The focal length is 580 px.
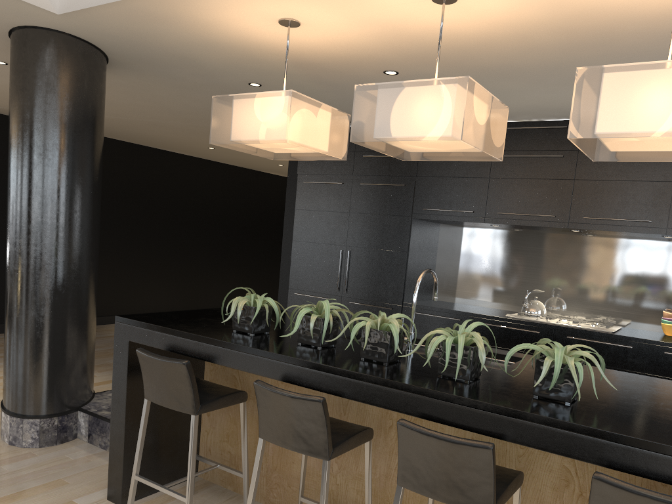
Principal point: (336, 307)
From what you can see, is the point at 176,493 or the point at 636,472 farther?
the point at 176,493

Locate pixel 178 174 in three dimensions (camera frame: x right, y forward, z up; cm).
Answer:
(-257, 948, 218)

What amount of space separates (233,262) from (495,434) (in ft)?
30.3

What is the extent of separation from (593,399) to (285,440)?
1.26m

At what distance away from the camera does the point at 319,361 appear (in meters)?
2.50

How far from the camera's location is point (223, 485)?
3610 millimetres

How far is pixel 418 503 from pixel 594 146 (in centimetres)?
186

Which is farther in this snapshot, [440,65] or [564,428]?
[440,65]

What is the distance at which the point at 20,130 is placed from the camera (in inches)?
146

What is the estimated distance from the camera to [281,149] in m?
3.30

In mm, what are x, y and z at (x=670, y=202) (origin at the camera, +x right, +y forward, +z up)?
(2537, 4395, 797)

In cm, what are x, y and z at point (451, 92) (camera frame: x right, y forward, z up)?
(48, 238, 89)

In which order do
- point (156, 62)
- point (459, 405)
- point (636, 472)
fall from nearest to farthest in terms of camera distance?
point (636, 472) < point (459, 405) < point (156, 62)

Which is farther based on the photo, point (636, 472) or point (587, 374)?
point (587, 374)

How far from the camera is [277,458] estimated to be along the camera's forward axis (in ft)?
11.0

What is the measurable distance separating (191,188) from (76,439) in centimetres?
635

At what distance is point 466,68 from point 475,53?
298 millimetres

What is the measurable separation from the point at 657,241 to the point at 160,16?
4.34m

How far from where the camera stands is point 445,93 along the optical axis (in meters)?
2.40

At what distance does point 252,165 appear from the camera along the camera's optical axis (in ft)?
33.9

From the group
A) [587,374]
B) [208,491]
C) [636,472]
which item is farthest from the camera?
[208,491]

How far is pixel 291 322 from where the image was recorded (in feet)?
9.49

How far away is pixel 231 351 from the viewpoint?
2.72 metres
